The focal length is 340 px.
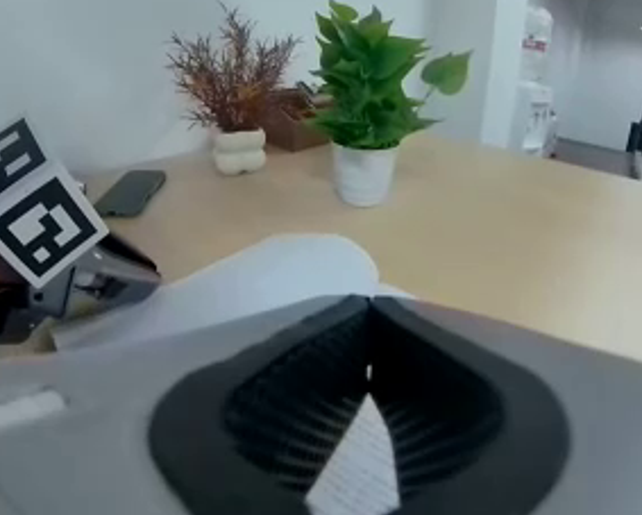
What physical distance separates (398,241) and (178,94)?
0.54 meters

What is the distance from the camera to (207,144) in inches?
29.24

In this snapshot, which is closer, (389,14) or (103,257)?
(103,257)

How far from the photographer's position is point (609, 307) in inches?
12.06

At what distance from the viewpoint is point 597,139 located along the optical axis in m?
4.17

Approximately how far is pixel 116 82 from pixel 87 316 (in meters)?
0.47

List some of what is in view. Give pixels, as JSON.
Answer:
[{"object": "printed page", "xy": [355, 500]}]

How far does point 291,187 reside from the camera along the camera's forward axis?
22.61 inches

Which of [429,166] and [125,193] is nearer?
[125,193]

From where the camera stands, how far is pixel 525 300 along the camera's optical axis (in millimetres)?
334

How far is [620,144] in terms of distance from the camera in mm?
3980

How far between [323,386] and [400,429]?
0.094 feet

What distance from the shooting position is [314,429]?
98mm

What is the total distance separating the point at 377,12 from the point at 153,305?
1.503 feet

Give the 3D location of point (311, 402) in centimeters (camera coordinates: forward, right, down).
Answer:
(9.5, -0.3, 3.9)

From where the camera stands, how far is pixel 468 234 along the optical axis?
0.45 m

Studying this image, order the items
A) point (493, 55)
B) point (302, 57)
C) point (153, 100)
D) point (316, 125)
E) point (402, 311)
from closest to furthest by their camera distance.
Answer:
point (402, 311) → point (316, 125) → point (153, 100) → point (302, 57) → point (493, 55)

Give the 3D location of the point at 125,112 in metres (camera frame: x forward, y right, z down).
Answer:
(0.591, -0.389, -0.250)
